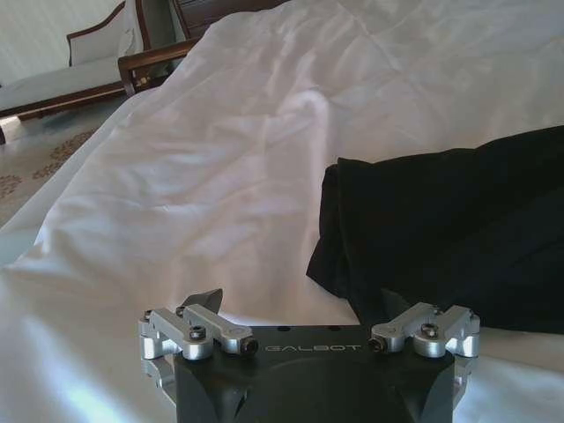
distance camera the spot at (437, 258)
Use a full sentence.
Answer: The scene depth at the spot at (437, 258) is 23.6 centimeters.
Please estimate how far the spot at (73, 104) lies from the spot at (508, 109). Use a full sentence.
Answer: A string stretched from the spot at (73, 104) to the spot at (508, 109) would measure 357.2 centimeters.
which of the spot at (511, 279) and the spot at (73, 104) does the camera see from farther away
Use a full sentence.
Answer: When the spot at (511, 279) and the spot at (73, 104) are compared by camera distance, the farther is the spot at (73, 104).
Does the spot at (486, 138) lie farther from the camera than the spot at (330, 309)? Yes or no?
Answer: yes
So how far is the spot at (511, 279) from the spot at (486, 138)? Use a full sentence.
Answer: The actual distance between the spot at (511, 279) and the spot at (486, 138) is close to 18.6 centimeters.
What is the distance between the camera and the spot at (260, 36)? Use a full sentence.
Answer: From the viewpoint of this photo, the spot at (260, 36) is 103.4 centimeters away.
